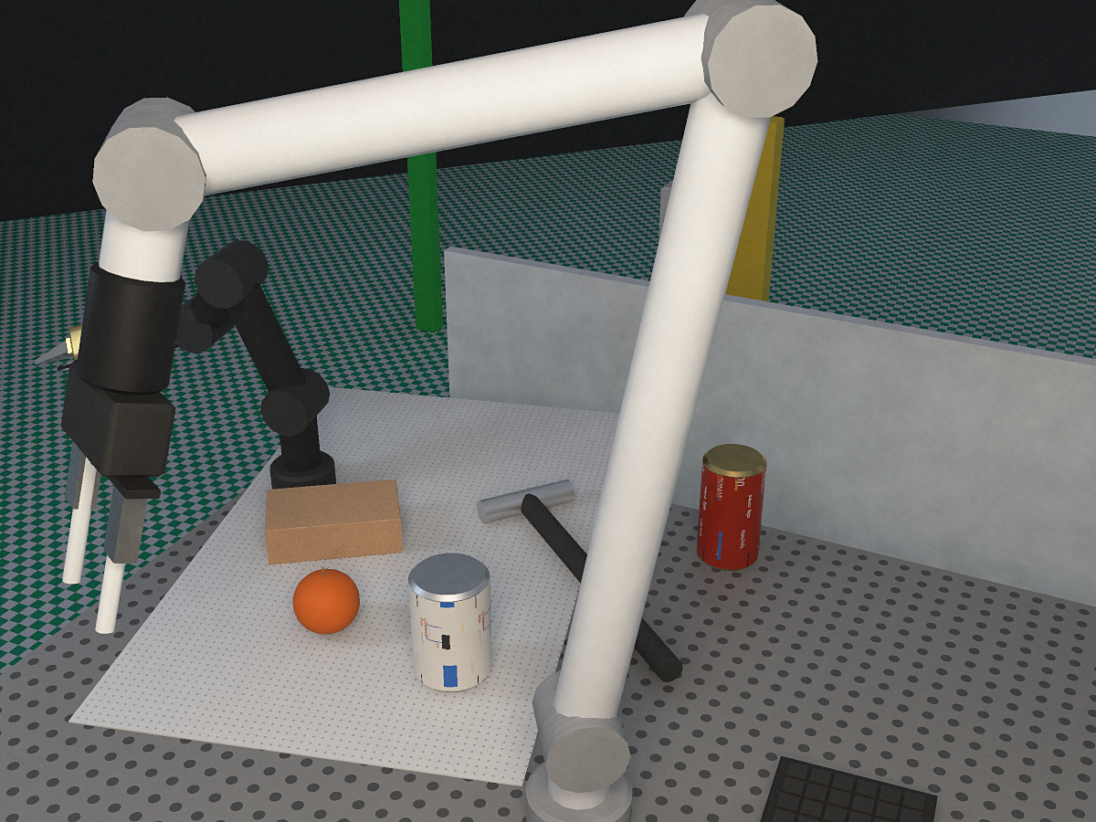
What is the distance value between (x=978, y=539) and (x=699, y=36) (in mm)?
1109

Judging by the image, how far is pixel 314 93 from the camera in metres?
0.776

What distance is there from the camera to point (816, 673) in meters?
1.208

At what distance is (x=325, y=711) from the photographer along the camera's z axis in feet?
3.799

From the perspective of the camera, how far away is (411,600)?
1.154m

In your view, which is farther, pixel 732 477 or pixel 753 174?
pixel 732 477

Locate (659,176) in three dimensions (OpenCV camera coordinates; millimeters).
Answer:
(407, -852, 4657)

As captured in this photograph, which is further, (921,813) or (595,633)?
(921,813)

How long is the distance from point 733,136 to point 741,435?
40.34 inches

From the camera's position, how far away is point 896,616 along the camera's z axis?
128.7 centimetres

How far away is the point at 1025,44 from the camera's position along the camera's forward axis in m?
5.536

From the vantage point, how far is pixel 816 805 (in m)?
1.036

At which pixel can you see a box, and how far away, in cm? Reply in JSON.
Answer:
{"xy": [332, 521], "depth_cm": 135.7}

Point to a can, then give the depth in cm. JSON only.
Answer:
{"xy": [450, 622], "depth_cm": 113.9}

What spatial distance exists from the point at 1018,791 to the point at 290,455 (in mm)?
832

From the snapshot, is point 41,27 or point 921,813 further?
point 41,27

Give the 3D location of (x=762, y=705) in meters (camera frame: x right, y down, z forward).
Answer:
(0.195, 0.269, 1.168)

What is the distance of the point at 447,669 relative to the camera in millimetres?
1164

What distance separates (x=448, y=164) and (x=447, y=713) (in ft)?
12.448
